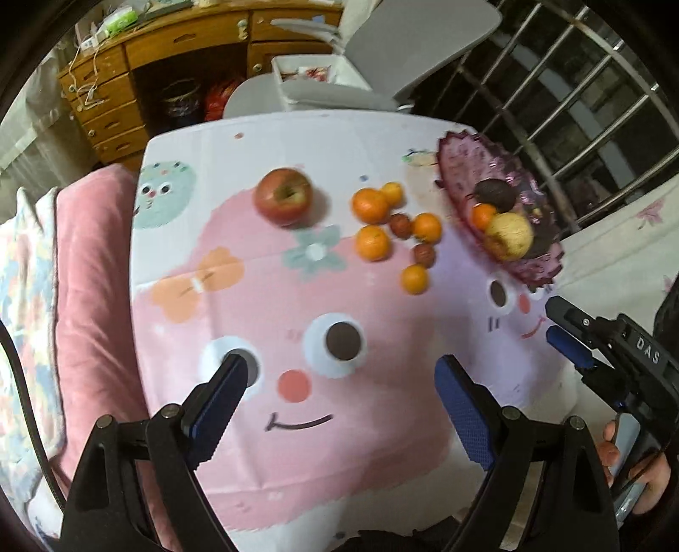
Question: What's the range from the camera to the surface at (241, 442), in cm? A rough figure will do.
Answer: Approx. 22 centimetres

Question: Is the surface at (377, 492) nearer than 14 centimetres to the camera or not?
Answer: No

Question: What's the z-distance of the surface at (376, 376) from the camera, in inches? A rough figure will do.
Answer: Approx. 11 inches

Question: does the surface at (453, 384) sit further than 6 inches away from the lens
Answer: No

